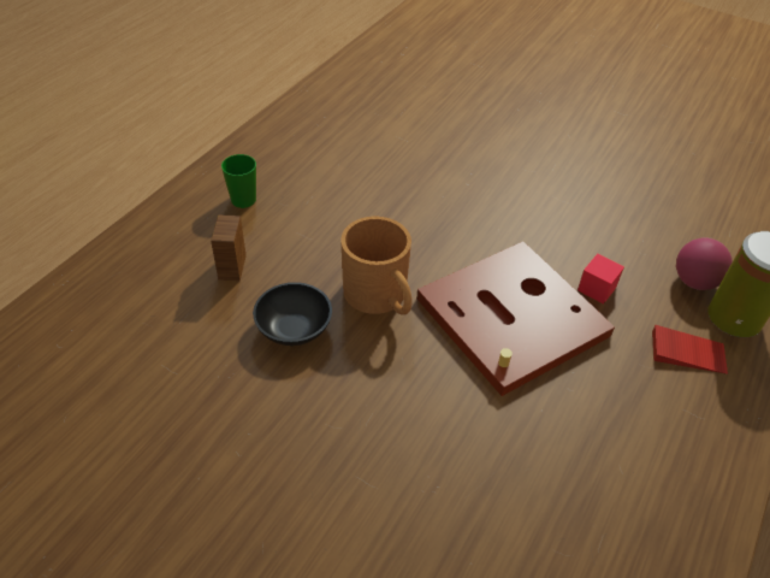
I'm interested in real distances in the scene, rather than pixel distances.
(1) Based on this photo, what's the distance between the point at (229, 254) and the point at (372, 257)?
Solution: approx. 0.179 m
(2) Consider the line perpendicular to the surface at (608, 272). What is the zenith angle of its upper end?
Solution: approx. 1 deg
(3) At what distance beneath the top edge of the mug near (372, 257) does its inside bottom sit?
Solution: approx. 0.083 m
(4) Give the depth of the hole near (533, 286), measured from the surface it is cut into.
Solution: approx. 0.016 m
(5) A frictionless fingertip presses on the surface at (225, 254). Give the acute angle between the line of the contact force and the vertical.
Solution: approx. 90 deg
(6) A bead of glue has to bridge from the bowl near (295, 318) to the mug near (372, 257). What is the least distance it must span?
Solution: approx. 0.029 m
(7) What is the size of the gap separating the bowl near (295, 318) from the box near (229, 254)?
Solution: approx. 0.059 m
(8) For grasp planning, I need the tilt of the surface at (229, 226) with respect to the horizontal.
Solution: approx. 0 deg
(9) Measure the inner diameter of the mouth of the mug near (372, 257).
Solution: approx. 0.073 m
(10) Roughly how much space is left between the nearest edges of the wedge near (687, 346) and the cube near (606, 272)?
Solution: approx. 0.067 m
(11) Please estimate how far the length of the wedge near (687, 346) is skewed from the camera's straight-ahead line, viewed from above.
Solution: approx. 80 deg
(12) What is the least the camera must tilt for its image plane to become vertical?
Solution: approx. 47 deg
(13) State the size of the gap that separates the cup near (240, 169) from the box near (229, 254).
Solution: approx. 0.088 m
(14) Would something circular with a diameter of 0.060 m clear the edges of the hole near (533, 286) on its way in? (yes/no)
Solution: no
